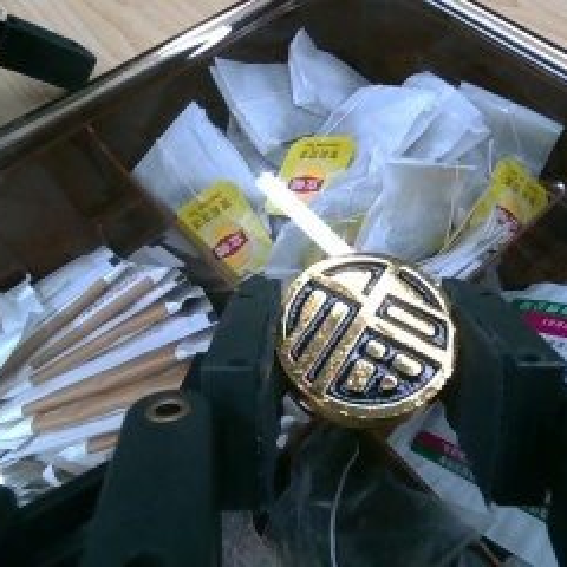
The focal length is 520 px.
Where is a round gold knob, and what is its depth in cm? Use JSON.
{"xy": [367, 339], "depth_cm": 8.7}
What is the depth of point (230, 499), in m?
0.072
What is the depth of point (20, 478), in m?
0.120
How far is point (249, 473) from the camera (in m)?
0.071
